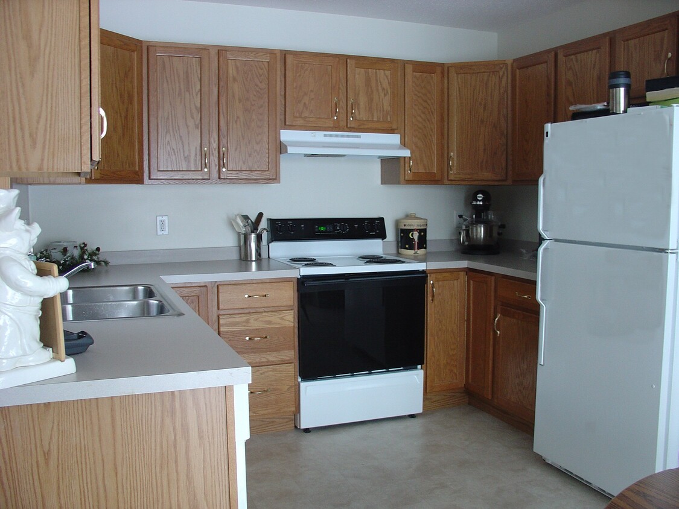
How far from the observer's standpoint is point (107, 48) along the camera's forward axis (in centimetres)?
307

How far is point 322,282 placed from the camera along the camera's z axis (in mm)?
3422

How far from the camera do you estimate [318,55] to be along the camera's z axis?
12.0ft

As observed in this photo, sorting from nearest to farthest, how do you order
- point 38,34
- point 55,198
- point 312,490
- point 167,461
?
point 38,34, point 167,461, point 312,490, point 55,198

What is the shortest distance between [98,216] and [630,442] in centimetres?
292

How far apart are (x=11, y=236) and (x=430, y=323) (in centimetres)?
275

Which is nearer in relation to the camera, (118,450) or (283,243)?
(118,450)

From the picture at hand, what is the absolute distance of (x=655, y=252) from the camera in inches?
91.6

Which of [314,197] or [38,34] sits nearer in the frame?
[38,34]

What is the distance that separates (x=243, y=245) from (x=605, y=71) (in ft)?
7.19

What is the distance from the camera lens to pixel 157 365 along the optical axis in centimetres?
148

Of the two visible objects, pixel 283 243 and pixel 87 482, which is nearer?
pixel 87 482

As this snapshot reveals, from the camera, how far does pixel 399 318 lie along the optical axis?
142 inches

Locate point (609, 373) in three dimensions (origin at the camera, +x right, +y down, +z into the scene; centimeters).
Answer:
(110, 48, 255)

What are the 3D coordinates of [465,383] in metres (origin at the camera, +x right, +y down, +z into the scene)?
(0.78, 0.80, 3.87)

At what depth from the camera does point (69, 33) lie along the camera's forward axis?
125 centimetres

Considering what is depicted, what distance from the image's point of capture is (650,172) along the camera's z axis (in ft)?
7.65

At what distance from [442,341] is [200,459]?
2.46 metres

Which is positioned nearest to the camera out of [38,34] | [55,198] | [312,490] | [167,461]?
[38,34]

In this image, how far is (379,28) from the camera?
408cm

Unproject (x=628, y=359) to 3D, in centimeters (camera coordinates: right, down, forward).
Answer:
(114, 41, 246)

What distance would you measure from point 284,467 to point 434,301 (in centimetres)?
132

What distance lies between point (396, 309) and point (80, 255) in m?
1.76
